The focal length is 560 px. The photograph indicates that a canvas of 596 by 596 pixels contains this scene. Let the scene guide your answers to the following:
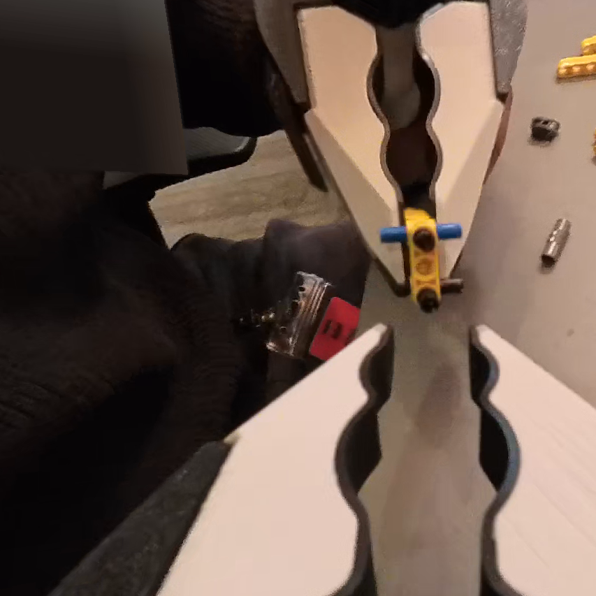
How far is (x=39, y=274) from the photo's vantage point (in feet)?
0.848

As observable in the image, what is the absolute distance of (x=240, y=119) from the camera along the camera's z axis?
38.7 centimetres

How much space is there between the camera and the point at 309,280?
0.321 meters

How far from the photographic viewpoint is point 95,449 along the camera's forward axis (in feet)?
0.875

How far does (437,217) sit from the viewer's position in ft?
0.562

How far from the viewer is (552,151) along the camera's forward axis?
29.1 centimetres

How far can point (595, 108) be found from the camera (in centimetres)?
30.1

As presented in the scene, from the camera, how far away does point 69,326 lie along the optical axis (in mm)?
262
